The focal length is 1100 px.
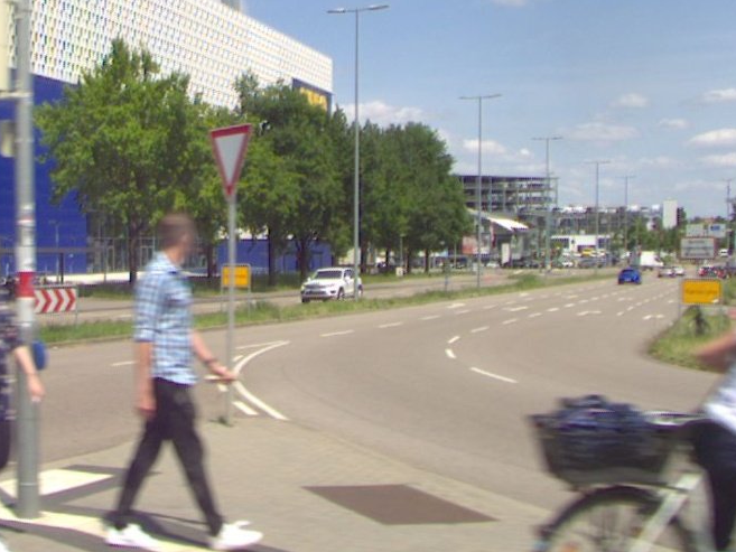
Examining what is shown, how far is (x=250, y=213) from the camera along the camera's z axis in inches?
2926

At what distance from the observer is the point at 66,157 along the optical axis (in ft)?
191

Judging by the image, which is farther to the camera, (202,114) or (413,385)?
(202,114)

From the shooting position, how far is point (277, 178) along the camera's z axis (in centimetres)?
7464

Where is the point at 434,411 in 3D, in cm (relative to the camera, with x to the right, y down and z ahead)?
(78, 164, 1445)

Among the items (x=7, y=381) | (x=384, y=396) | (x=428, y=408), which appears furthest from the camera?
(x=384, y=396)

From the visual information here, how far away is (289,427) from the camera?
11.4 metres

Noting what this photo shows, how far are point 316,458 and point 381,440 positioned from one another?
6.18 feet

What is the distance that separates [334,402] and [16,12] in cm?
926

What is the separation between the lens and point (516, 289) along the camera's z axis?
82172mm

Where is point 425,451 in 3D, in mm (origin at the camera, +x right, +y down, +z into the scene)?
(494, 1601, 10822)

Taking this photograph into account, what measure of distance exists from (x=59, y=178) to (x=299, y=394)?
47.0m

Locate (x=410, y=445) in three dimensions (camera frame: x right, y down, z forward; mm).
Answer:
(379, 1596, 11210)

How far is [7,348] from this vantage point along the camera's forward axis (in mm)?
5772

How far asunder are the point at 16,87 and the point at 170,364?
200cm

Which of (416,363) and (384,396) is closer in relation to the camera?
(384,396)

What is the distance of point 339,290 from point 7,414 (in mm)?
47737

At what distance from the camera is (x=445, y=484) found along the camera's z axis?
8975mm

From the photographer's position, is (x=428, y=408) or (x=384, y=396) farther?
(x=384, y=396)

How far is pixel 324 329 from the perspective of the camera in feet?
114

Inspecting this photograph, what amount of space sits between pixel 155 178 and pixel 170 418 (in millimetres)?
61272

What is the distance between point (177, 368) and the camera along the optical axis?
6.14m

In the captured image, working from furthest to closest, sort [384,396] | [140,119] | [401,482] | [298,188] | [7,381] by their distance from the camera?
[298,188] > [140,119] > [384,396] > [401,482] > [7,381]
